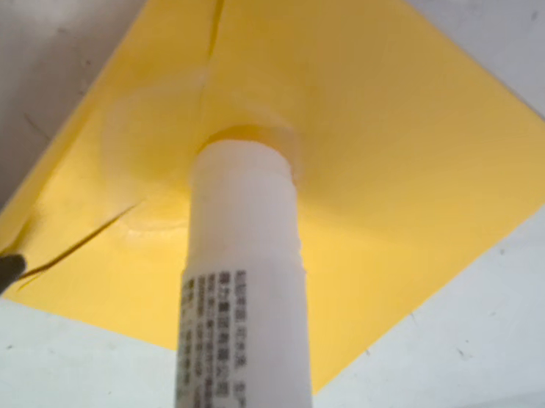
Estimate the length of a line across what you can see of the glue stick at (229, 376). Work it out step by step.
Physical size ~ 2.3 cm
Endpoints: (175, 376), (310, 376)
Size in pixels = 310 - 175 = 135 px
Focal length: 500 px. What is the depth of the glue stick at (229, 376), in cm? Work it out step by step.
Depth = focal length * physical size / size in pixels = 500 * 2.3 / 135 = 8.5 cm
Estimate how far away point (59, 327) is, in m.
0.14
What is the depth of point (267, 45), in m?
0.10
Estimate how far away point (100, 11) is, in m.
0.09
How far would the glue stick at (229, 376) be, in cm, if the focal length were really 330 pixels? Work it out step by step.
Depth = focal length * physical size / size in pixels = 330 * 2.3 / 135 = 5.6 cm
